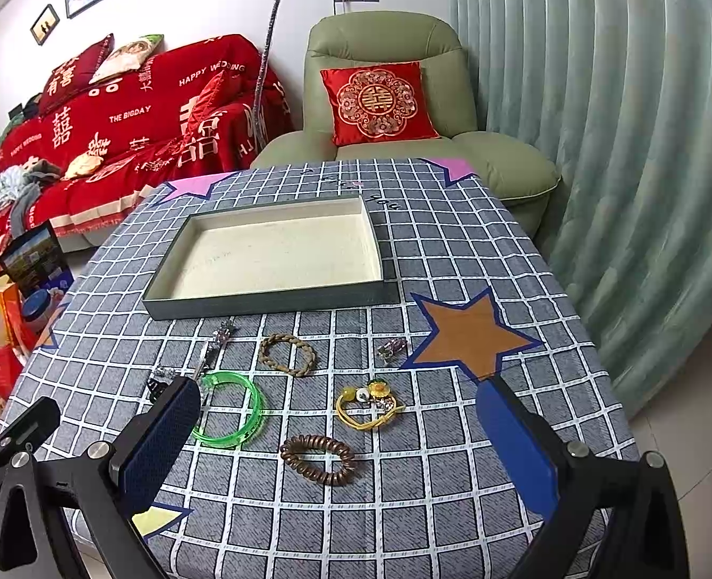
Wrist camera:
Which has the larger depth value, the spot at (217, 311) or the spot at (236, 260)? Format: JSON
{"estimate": "spot at (236, 260)"}
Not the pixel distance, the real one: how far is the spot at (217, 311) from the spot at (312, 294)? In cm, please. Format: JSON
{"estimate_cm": 11.4}
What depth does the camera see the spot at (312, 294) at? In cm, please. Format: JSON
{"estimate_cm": 34.8}
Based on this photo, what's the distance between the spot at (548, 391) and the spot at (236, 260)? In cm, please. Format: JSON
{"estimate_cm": 42.0}
